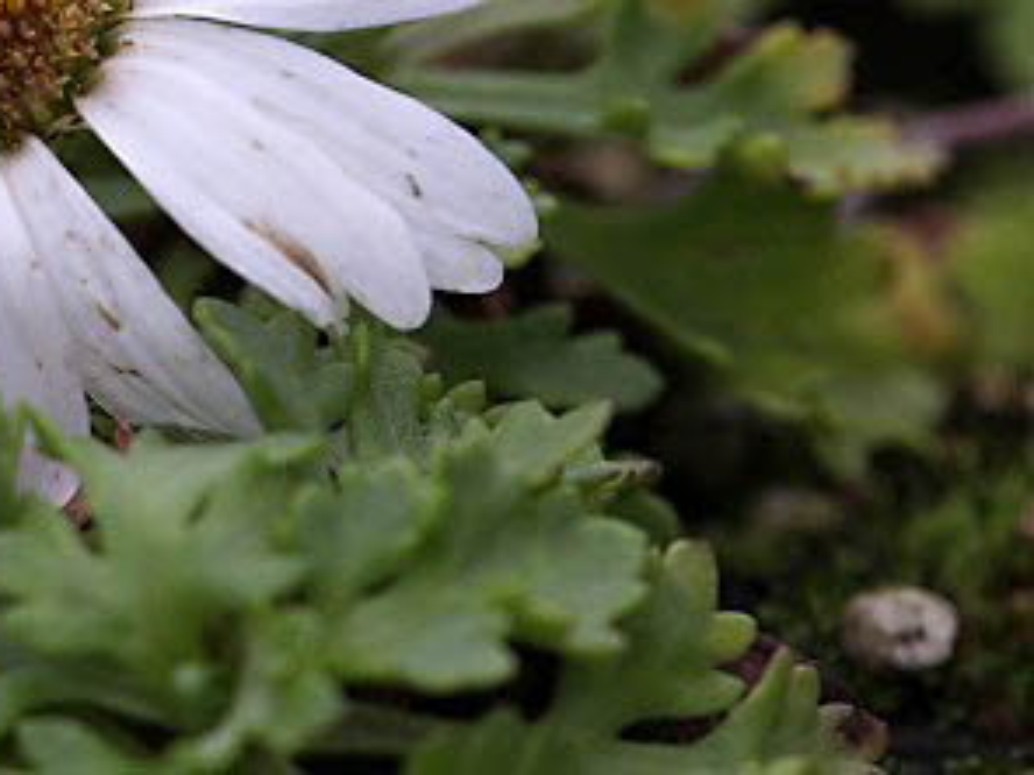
### Camera-to-white daisy flower @ (26, 43) range? Answer in inches. Round it. Answer in JSON.
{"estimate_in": 9}

### depth of the small pebble @ (899, 630)
Answer in inches. Round it. Answer in JSON.
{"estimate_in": 10}

### what depth is the white petal @ (372, 144) at
Answer in inches. Round it. Answer in JSON.
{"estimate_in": 9}

### What distance is the green leaf @ (766, 305) from the camera at? Answer in inches. Round it. Answer in JSON.
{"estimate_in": 11}

